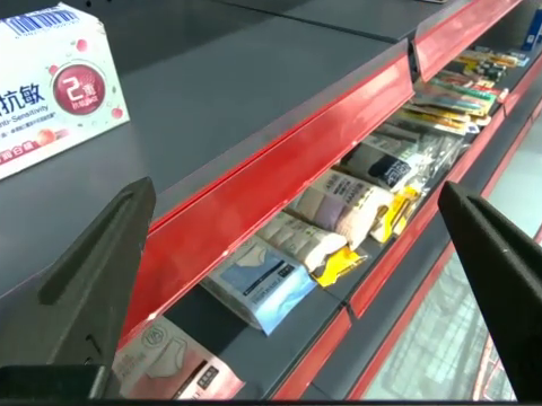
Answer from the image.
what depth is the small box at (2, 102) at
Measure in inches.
approximately 7.4 inches
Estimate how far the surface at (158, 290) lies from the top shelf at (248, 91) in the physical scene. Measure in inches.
approximately 6.1 inches
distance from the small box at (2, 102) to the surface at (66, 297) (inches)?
approximately 6.2 inches
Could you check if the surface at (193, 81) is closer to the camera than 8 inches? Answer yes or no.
no
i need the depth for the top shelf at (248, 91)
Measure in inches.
approximately 10.5 inches
